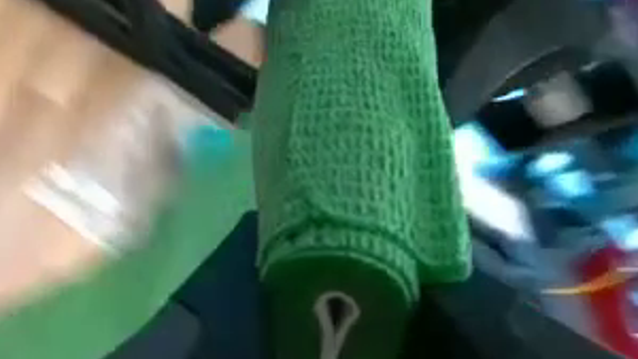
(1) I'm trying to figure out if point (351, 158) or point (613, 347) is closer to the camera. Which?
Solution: Point (351, 158) is in front.
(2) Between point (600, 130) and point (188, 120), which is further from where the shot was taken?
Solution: Point (188, 120) is deeper.
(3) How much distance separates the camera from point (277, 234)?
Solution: Roughly 8.2 centimetres from the viewpoint.
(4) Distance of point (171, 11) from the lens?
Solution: 65.1 centimetres from the camera.
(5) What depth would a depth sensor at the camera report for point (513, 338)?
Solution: It's roughly 6.9 centimetres from the lens.
